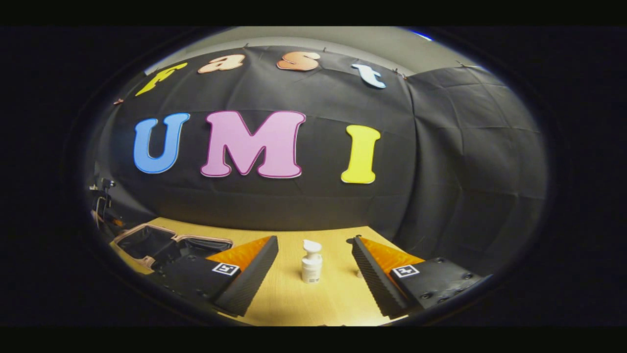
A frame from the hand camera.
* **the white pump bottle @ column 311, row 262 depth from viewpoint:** 30.2cm
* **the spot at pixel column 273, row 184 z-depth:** 53.6cm
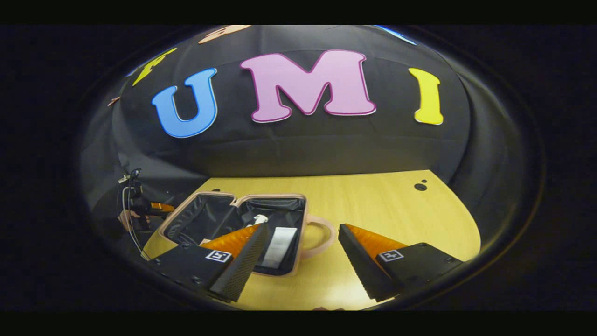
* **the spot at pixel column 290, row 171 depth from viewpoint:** 58.9cm
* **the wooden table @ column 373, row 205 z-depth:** 40.1cm
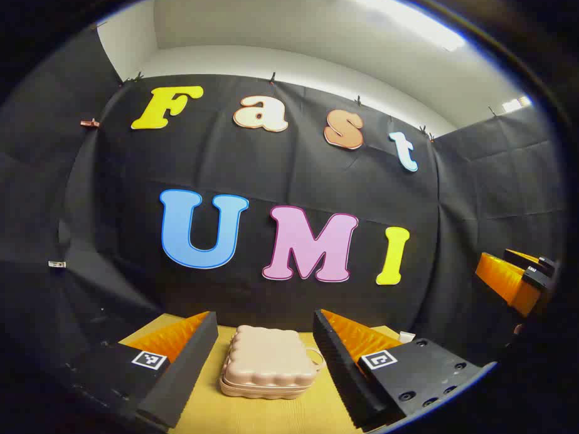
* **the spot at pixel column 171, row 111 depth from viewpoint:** 66.1cm
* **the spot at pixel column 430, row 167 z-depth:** 111.3cm
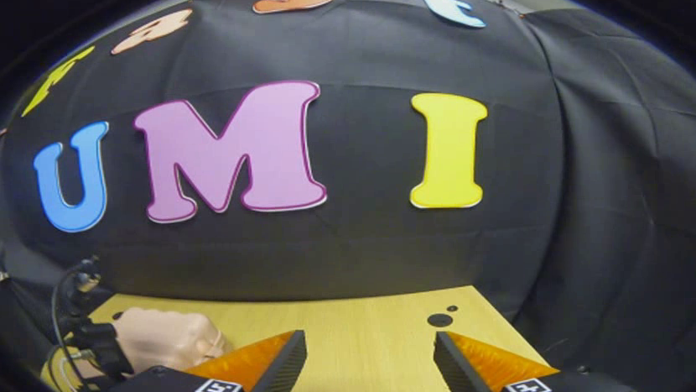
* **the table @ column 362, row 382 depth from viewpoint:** 29.5cm
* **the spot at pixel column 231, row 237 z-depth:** 48.0cm
